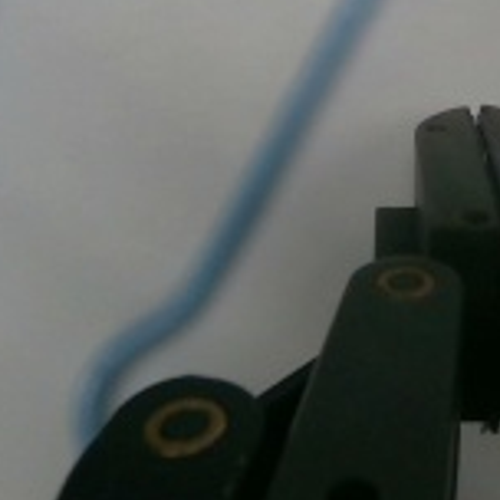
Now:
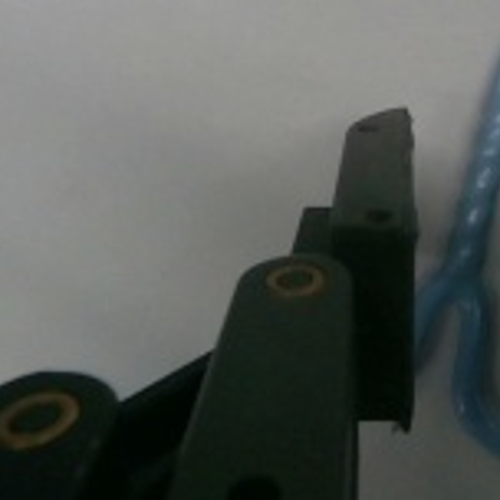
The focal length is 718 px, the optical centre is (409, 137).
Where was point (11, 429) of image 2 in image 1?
on the gripper
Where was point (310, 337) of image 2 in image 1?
on the gripper
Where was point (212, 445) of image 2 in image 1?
on the gripper
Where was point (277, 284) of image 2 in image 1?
on the gripper
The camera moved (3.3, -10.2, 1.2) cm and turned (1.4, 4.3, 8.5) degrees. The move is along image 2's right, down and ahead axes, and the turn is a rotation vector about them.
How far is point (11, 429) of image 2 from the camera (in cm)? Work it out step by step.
In image 1: it moves with the camera, so can't triangulate
Depth by eye ≈ 5.5 cm
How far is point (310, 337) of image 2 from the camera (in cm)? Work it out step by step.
In image 1: it moves with the camera, so can't triangulate
Depth by eye ≈ 6.0 cm
